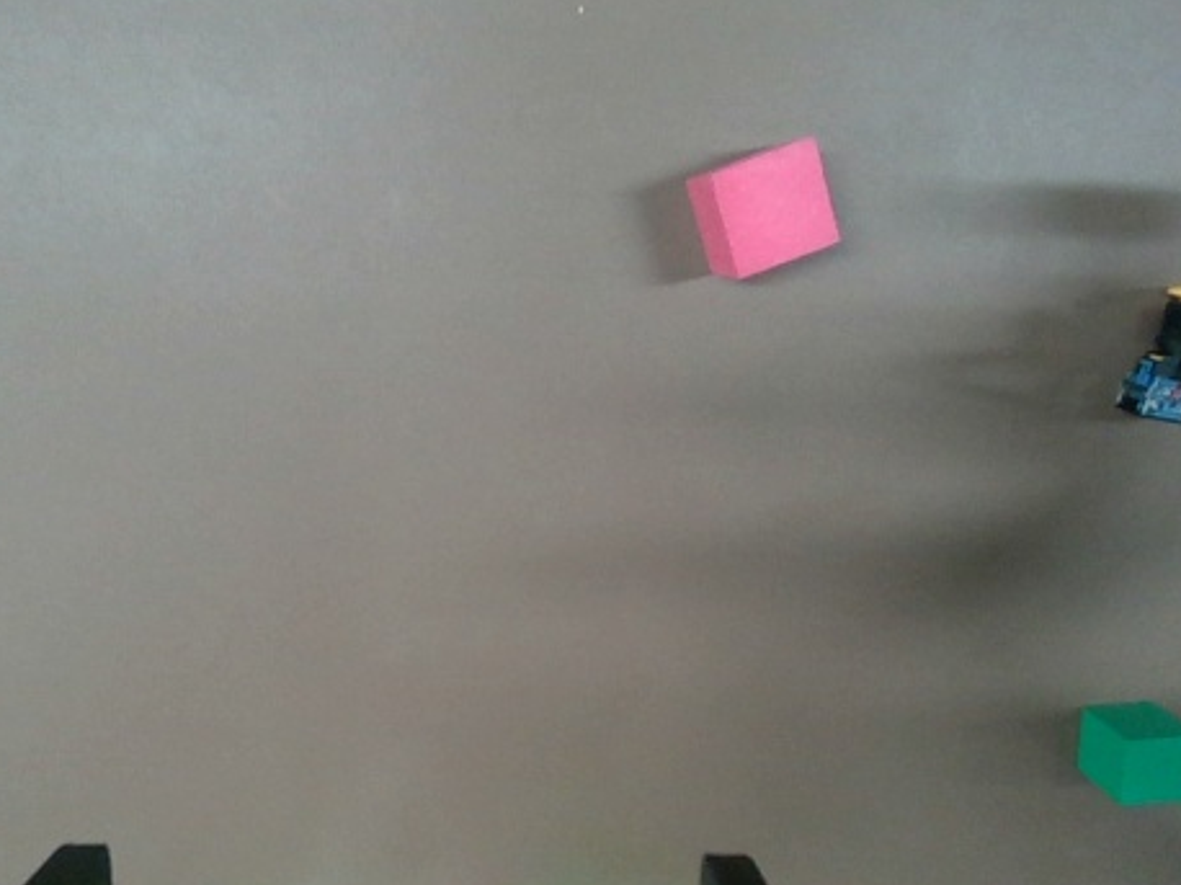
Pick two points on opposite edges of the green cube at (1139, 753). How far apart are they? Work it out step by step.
True size ≈ 7.0 cm
Opposite edges: (1139, 703), (1139, 803)
Apparent size = 803 − 703 = 100 px
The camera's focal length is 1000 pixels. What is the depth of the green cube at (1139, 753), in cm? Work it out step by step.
Depth = focal length × true size / apparent size = 1000 × 7.0 / 100 = 70.0 cm
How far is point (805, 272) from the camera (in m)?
0.610
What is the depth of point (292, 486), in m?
0.646
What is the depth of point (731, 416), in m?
0.636
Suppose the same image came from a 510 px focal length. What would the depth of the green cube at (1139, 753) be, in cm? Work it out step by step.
Depth = focal length × true size / apparent size = 510 × 7.0 / 100 = 35.7 cm
